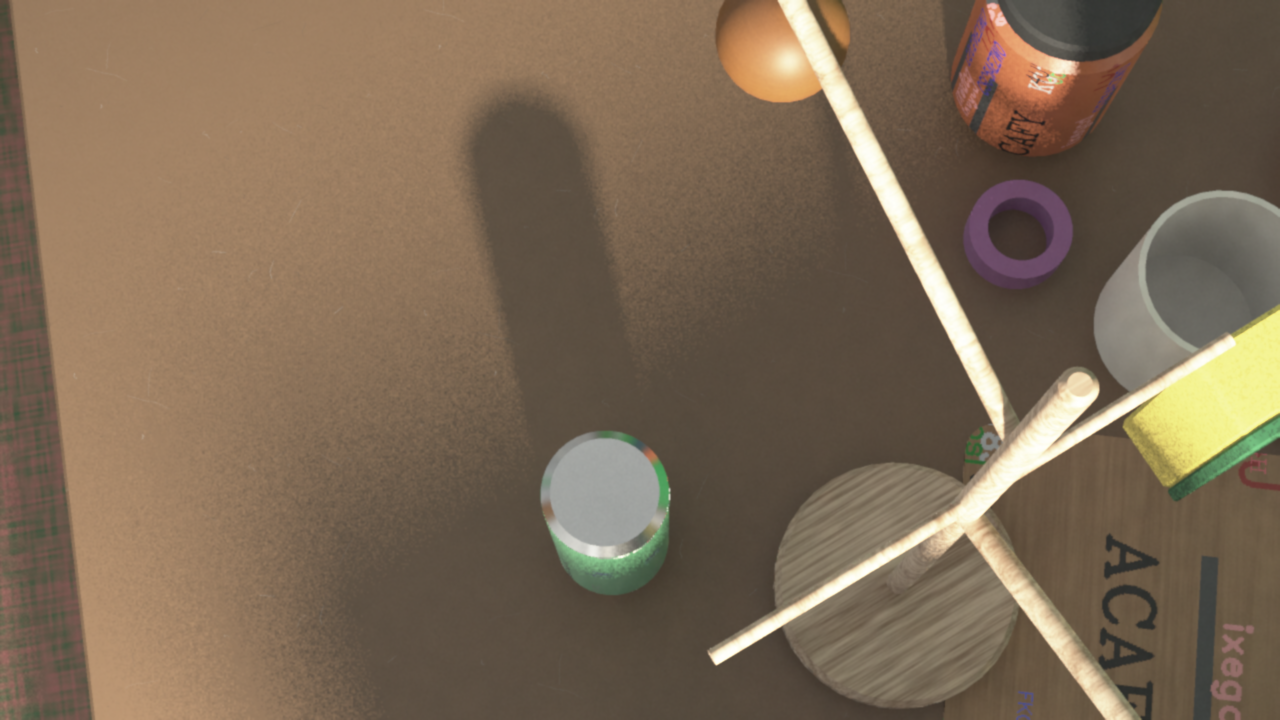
Prompt: Compared with the point at (996, 186), is the can at pixel (607, 511) farther from the camera? Format: JSON
Response: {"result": false}

Prompt: Compared with the ball at pixel (775, 47), is the point at (325, 375) farther from the camera? Format: JSON
Response: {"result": true}

Prompt: Compared with the point at (609, 588), is the point at (749, 47) farther from the camera? Format: JSON
Response: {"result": false}

Prompt: Depth estimate for the point at (297, 144), please. In millimetres, please. Format: JSON
Response: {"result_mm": 980}

